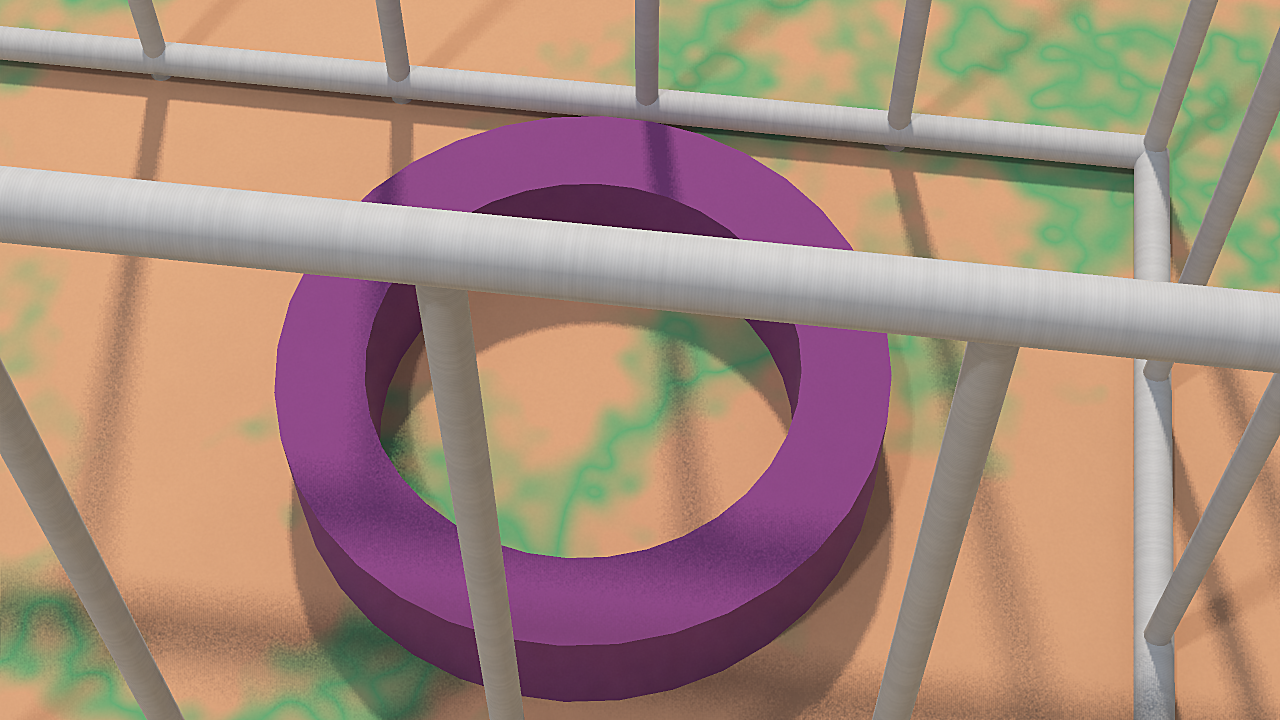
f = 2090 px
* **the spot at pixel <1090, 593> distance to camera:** 14 inches
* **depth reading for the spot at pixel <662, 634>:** 13 inches
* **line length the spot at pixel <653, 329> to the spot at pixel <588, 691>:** 3 inches
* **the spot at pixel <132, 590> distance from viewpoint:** 14 inches
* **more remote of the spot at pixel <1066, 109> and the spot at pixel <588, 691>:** the spot at pixel <1066, 109>
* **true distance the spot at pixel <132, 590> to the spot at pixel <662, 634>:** 4 inches
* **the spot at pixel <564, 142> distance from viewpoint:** 15 inches
